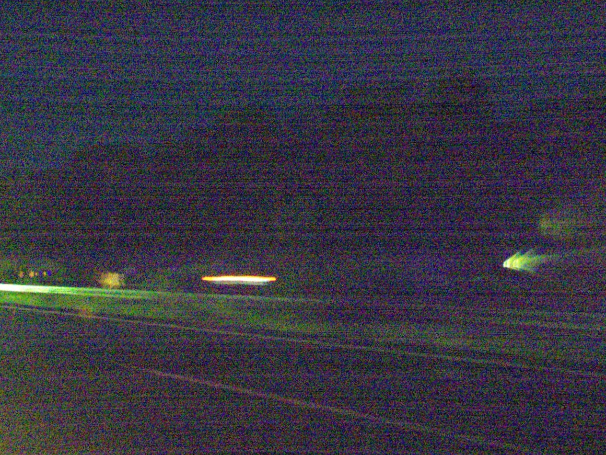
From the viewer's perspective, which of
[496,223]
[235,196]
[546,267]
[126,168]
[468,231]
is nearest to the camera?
[546,267]

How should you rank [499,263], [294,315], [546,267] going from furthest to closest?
[499,263]
[546,267]
[294,315]

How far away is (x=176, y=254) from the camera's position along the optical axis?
5223cm

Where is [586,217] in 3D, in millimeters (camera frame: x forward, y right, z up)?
(30259, 15538, 457)

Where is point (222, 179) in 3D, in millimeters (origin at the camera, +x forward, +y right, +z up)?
(52735, -8179, 4759)

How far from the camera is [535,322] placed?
991 centimetres

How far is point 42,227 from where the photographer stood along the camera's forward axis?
2979 inches

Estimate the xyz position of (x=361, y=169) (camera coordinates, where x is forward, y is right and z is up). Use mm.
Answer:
(41726, 4510, 4373)

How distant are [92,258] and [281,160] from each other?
29.4 meters

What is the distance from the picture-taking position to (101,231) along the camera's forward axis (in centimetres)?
6167

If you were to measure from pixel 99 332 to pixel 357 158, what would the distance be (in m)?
31.5

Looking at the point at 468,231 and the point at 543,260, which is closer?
the point at 543,260

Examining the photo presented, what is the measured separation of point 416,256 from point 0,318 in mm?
26771

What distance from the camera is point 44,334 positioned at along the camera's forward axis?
443 inches

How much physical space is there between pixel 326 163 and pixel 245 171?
834 cm

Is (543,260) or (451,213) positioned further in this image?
(451,213)

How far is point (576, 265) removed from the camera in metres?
29.6

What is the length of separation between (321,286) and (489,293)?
3.96 meters

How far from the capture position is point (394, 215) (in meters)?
37.8

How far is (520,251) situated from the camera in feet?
105

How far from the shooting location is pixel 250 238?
4621 centimetres

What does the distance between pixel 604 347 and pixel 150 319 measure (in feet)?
38.3

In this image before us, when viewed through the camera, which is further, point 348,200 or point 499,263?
point 348,200
